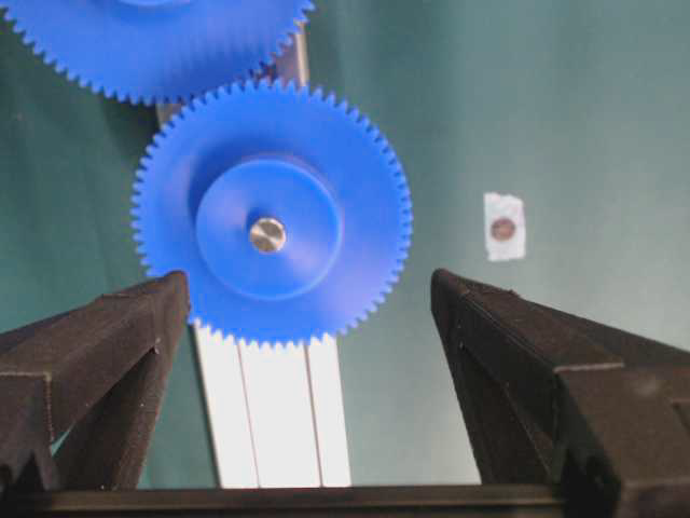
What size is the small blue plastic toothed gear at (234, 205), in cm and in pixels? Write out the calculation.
Physical size ≈ 10.0 cm
Opposite edges: (135, 187), (410, 237)
Size in the image = √((410 - 135)² + (237 - 187)²) = 280 px
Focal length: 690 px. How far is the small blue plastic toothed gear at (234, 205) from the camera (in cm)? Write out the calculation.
Depth = focal length × physical size / size in the image = 690 × 10.0 / 280 = 24.6 cm
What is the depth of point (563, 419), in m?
0.092
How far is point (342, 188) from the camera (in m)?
0.240
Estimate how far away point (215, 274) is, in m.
0.248
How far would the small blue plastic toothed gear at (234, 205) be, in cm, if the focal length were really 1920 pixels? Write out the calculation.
Depth = focal length × physical size / size in the image = 1920 × 10.0 / 280 = 68.6 cm
